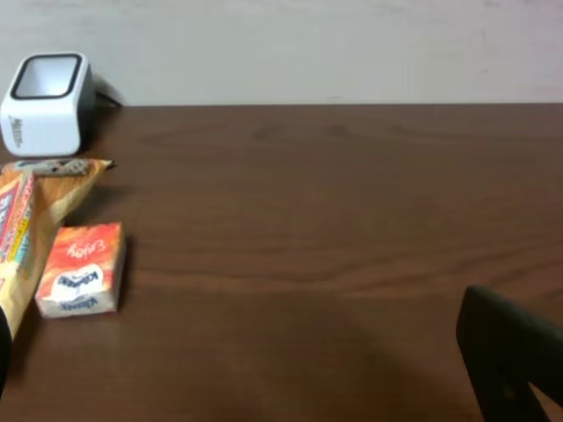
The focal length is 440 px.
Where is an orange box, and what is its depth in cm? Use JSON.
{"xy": [79, 288], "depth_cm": 29.3}
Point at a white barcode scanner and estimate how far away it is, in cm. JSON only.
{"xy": [45, 110], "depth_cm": 47.9}
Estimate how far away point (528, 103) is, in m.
0.58
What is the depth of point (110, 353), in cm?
27.8
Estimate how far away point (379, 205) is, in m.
0.40
